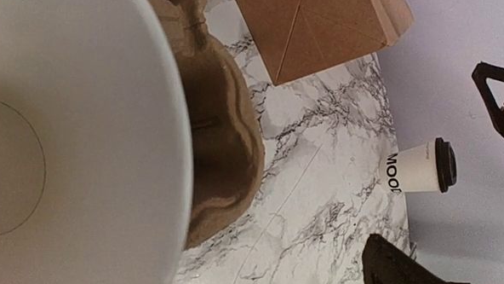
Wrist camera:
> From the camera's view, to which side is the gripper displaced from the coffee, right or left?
Left.
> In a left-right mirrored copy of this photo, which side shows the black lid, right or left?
Left.
